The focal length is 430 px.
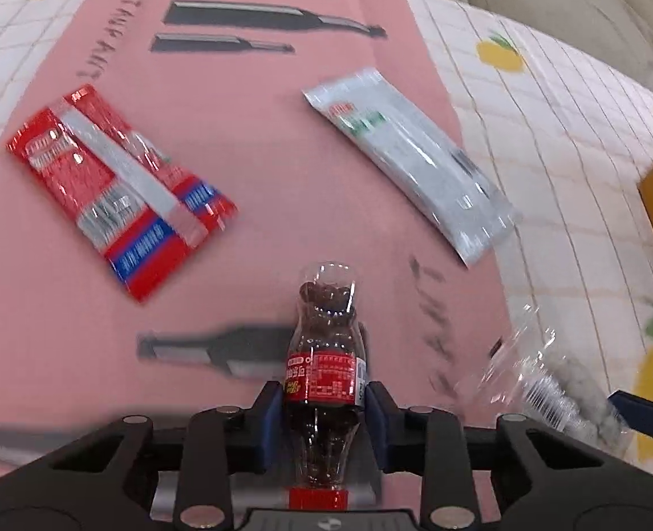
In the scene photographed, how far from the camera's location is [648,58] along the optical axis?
52.9 centimetres

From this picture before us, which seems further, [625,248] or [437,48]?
[437,48]

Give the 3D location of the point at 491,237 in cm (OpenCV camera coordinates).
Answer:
(9.3, -1.6, 22.8)

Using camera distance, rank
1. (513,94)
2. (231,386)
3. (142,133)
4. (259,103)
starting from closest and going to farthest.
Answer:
(231,386)
(142,133)
(259,103)
(513,94)

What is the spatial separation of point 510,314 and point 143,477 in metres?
0.192

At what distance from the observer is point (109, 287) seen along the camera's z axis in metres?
0.168

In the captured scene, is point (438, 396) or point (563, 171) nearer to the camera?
point (438, 396)

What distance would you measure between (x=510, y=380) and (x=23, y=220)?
255 mm

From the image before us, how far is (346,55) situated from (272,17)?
0.222ft

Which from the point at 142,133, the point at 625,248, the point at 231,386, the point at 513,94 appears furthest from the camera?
the point at 513,94

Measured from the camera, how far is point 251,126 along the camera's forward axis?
0.744 feet

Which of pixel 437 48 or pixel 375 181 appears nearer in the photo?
pixel 375 181

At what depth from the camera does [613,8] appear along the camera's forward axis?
1.935ft

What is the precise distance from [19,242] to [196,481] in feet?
0.548

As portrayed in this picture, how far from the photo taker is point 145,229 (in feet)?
0.574

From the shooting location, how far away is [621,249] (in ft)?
0.858

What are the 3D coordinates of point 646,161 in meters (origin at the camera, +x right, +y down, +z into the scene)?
(0.332, -0.115, 0.343)

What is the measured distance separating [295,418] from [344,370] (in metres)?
0.022

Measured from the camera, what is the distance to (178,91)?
22.9 centimetres

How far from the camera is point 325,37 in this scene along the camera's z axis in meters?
0.285

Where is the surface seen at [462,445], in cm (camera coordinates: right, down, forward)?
(2.9, 3.7, 8.0)

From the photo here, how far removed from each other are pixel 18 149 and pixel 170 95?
0.310ft

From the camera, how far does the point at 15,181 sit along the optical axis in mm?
179
